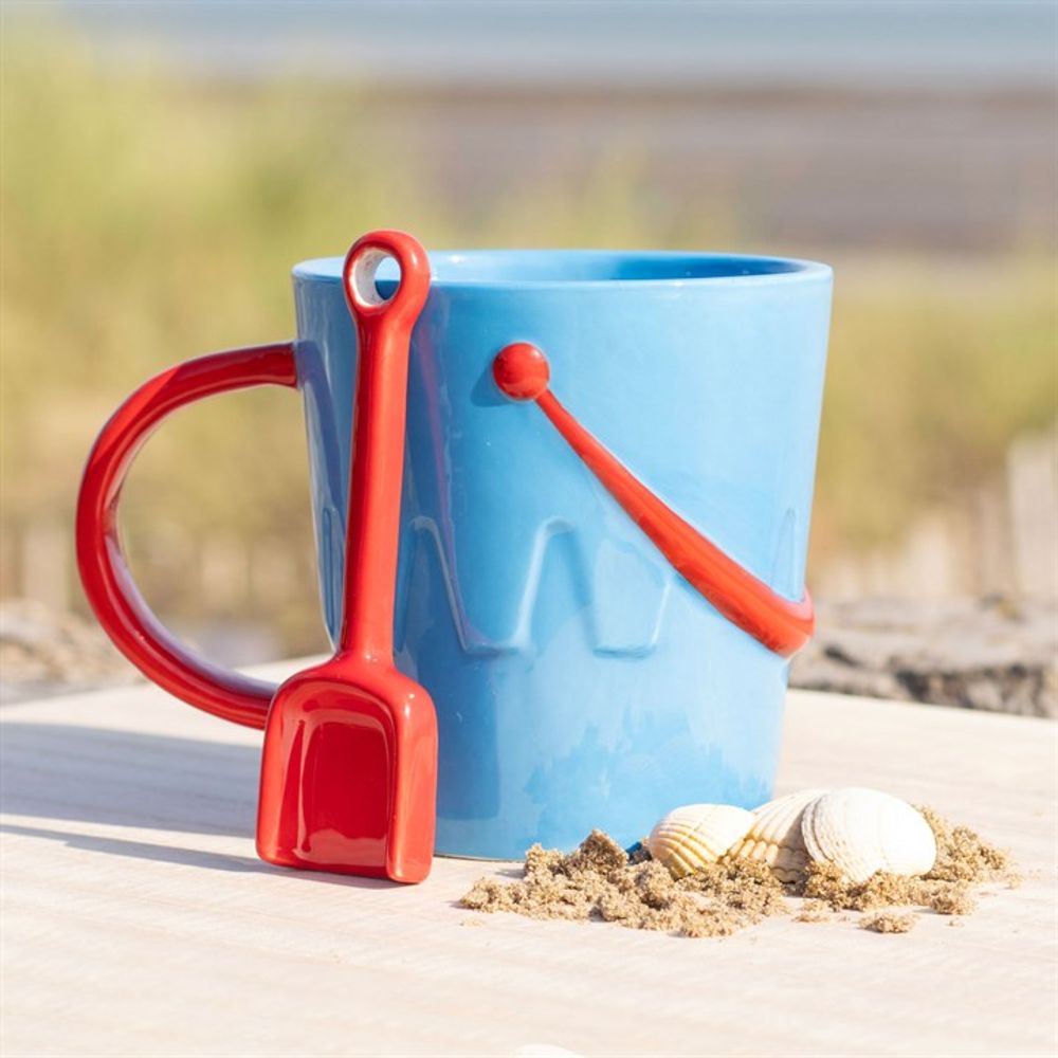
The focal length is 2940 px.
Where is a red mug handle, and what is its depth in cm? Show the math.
Pixel: (108, 545)
Edge pixels: (159, 685), (171, 367)
Size in pixels = sqrt((171 - 159)^2 + (685 - 367)^2) = 318 px
True size: about 5.8 cm
Depth = focal length * true size / size in pixels = 2940 * 5.8 / 318 = 53.6 cm
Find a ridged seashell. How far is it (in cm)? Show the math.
Pixel: (868, 834)
Edge pixels: (801, 819), (935, 849)
Size in pixels = sqrt((935 - 801)^2 + (849 - 819)^2) = 137 px
True size: about 2.3 cm
Depth = focal length * true size / size in pixels = 2940 * 2.3 / 137 = 49.4 cm
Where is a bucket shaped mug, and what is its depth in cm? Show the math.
Pixel: (549, 526)
Edge pixels: (78, 515), (803, 531)
Size in pixels = sqrt((803 - 78)^2 + (531 - 515)^2) = 725 px
True size: about 12.5 cm
Depth = focal length * true size / size in pixels = 2940 * 12.5 / 725 = 50.7 cm
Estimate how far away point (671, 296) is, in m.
0.497
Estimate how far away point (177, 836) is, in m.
0.533
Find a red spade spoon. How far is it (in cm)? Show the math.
Pixel: (358, 692)
Edge pixels: (342, 872), (389, 232)
Size in pixels = sqrt((389 - 342)^2 + (872 - 232)^2) = 642 px
True size: about 11.0 cm
Depth = focal length * true size / size in pixels = 2940 * 11.0 / 642 = 50.4 cm
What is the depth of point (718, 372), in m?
0.504
